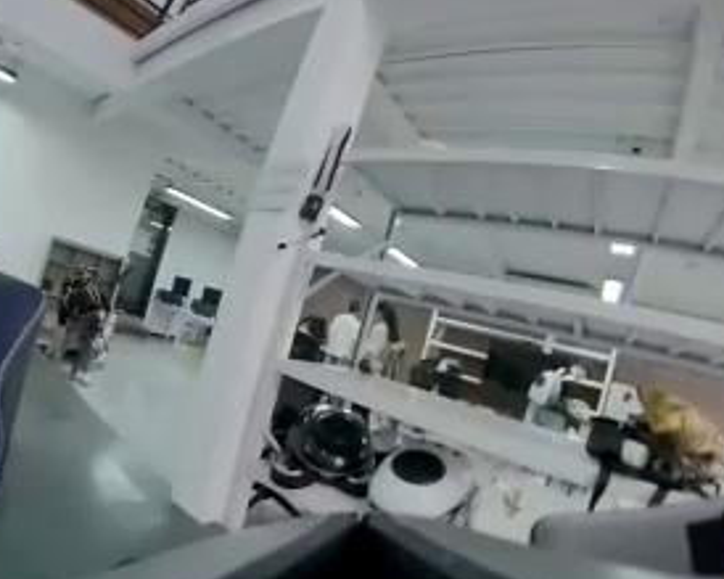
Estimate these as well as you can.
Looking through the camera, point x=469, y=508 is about 1.21 meters away.
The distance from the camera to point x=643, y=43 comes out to 1.62 meters.
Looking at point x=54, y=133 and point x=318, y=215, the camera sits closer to point x=318, y=215.
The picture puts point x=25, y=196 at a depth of 3.41 meters.
